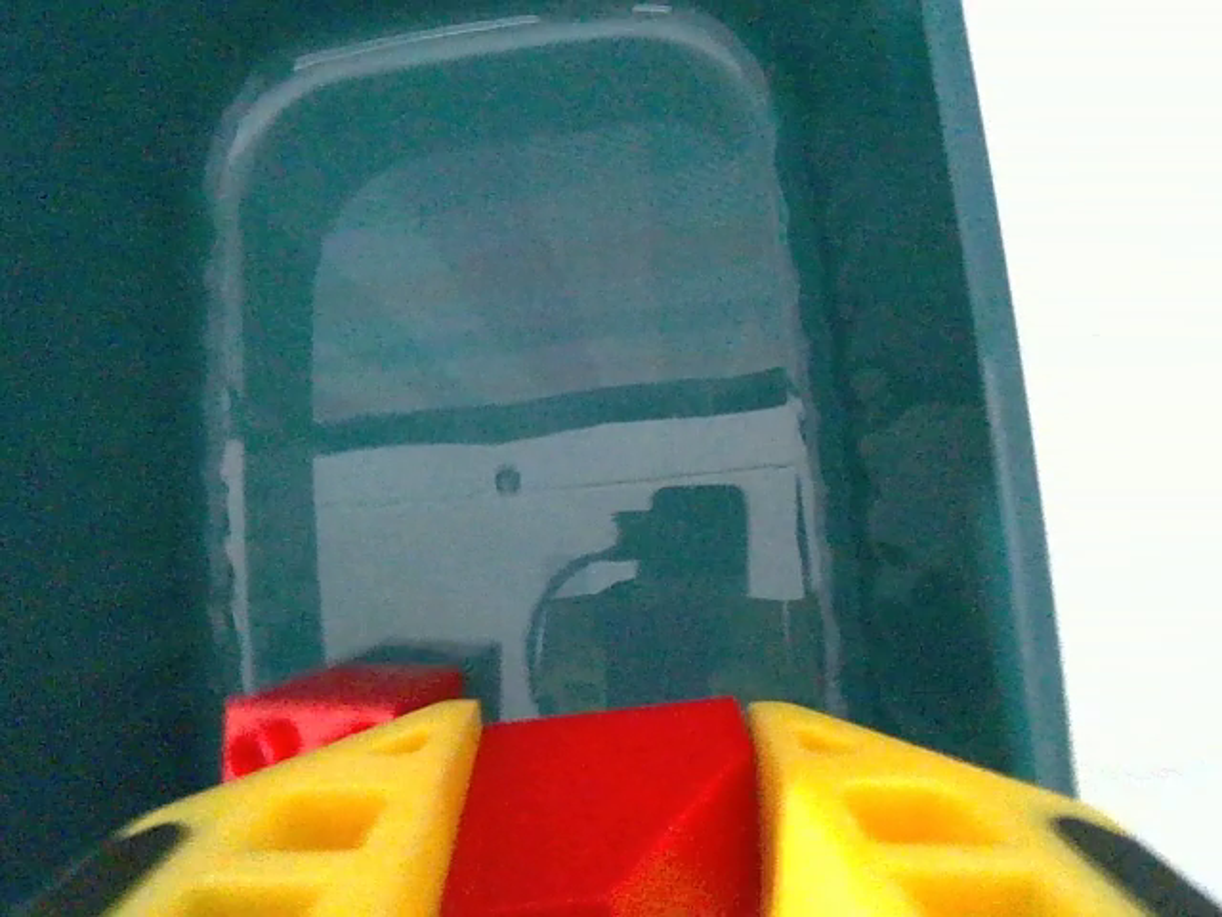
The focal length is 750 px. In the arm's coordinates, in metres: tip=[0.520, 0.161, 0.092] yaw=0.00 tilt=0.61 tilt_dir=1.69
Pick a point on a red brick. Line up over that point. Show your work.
Red brick: at (602, 803)
Where the gripper would land: (614, 744)
Offset right in the picture ≈ 0.000 m
Offset up in the picture ≈ -0.003 m
Picture right, in the arm's axes = (cos(yaw), sin(yaw)) = (cos(0.00), sin(0.00)) = (1.000, 0.000)
Picture up, in the arm's axes = (-sin(yaw), cos(yaw)) = (0.000, 1.000)
Move = offset right × picture right + offset up × picture up = 0.000 × (1.000, 0.000) + (-0.003) × (0.000, 1.000) = (0.000, -0.003) m
New position = tip + move = (0.520, 0.161) + (0.000, -0.003) = (0.520, 0.158) m
Distance to move = √(0.000² + (-0.003)²) = 0.003 m
Lined up to begin with (within 0.02 m)? 0.003 < 0.02, so yes
